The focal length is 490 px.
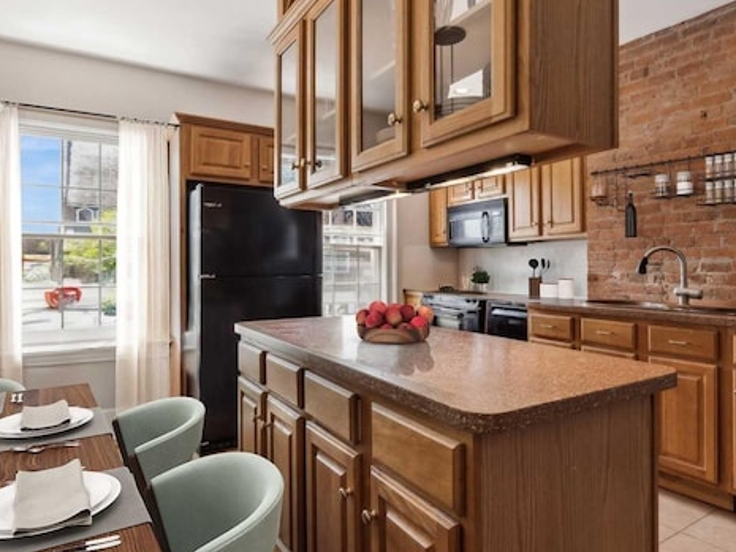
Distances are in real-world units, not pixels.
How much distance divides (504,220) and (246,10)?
2.55 m

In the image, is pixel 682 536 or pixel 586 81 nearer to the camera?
pixel 586 81

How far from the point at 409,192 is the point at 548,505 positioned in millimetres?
1300

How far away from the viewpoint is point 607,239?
3.50 metres

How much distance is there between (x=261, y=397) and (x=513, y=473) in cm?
138

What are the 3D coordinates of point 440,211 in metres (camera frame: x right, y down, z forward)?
(0.76, -0.68, 5.04)

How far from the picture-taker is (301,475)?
1865 millimetres

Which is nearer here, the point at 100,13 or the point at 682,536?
the point at 682,536

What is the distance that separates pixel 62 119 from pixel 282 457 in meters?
3.13

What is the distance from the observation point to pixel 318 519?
5.75 feet

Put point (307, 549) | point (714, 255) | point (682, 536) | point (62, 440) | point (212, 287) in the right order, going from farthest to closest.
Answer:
point (212, 287), point (714, 255), point (682, 536), point (307, 549), point (62, 440)

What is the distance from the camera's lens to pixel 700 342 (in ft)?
8.06

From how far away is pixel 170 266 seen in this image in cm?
389

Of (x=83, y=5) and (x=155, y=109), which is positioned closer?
(x=83, y=5)

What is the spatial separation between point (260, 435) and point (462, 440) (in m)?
1.40

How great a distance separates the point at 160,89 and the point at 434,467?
13.0ft

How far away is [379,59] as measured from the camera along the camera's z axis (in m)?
1.68

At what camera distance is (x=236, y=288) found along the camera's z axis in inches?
140

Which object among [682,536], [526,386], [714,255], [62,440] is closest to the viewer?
[526,386]

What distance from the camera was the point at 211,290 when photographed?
11.4 ft

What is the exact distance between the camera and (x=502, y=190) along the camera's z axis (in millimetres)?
4225

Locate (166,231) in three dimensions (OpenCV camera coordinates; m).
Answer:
(-1.57, -0.35, 3.87)

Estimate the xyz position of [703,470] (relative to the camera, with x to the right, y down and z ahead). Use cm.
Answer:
(174, 100, 250)
